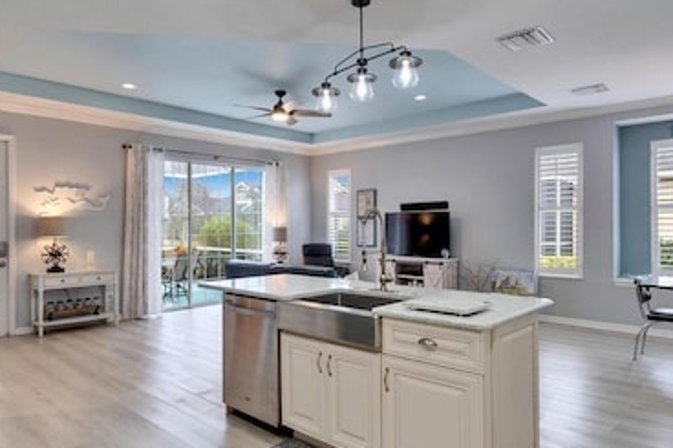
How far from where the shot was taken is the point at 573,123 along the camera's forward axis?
6.47 m

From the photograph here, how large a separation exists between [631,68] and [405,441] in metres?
4.14

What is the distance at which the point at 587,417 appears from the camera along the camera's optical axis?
348cm

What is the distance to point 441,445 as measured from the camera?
92.6 inches

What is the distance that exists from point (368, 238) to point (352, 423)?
6.34m

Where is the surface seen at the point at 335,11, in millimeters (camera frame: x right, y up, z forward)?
(-3, 1402, 3211)

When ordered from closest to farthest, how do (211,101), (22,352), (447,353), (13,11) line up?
1. (447,353)
2. (13,11)
3. (22,352)
4. (211,101)

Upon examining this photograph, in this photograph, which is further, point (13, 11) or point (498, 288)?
point (498, 288)

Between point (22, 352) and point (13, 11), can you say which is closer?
point (13, 11)

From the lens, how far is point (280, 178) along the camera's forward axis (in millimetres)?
9079

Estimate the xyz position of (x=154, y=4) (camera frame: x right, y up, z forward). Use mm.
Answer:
(-1145, 1385, 3070)

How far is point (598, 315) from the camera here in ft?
20.5

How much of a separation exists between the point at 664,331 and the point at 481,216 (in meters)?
2.70

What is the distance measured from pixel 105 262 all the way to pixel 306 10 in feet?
16.8

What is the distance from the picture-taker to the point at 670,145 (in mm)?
5959

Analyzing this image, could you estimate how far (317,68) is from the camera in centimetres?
535

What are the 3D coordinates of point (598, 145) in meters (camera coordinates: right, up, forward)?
(3.39, 1.02, 6.26)

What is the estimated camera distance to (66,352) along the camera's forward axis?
17.2 ft

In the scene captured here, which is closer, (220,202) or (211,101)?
(211,101)

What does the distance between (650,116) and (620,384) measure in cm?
348

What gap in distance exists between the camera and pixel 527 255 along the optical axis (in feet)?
22.4

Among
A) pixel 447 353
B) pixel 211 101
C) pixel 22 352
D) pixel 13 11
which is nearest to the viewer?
pixel 447 353

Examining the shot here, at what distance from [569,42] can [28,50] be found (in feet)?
16.4
